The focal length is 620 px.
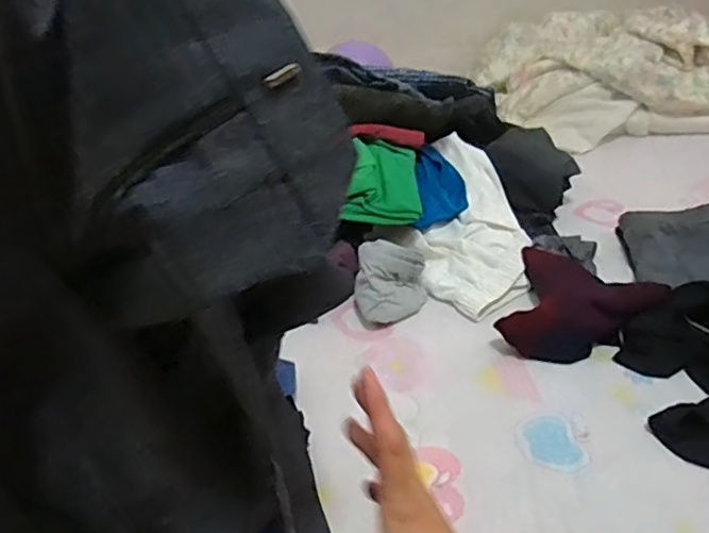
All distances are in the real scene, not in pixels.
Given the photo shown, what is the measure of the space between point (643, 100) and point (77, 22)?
1.375m

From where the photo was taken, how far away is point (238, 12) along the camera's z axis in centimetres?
24.7

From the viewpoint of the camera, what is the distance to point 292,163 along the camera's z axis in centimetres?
26.1

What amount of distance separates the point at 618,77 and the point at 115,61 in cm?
133.8

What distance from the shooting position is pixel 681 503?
0.614 meters

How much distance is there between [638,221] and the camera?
102.1 centimetres

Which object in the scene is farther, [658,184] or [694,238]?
[658,184]

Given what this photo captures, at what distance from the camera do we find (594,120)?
1385 millimetres

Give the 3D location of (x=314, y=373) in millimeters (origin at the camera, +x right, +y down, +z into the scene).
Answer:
(-53, 144, 831)

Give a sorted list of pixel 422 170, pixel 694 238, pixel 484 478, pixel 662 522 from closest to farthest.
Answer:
pixel 662 522, pixel 484 478, pixel 694 238, pixel 422 170

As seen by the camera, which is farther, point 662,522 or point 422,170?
point 422,170

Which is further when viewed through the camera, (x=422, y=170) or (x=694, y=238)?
(x=422, y=170)

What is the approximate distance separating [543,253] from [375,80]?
41.6 centimetres

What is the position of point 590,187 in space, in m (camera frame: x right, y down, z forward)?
(0.520, -0.173, 1.346)

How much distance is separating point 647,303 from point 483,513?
1.200ft

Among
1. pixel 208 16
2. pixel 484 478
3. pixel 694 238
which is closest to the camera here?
pixel 208 16

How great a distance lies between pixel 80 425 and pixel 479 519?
43.6 cm

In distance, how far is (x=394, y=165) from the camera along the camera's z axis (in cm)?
104.0

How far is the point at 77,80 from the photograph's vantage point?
24.4cm

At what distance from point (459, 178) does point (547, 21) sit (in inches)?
30.34

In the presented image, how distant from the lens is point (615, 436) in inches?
27.29

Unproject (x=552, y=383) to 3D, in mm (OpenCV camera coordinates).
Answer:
(251, 148, 772)

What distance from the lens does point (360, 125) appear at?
1045 mm
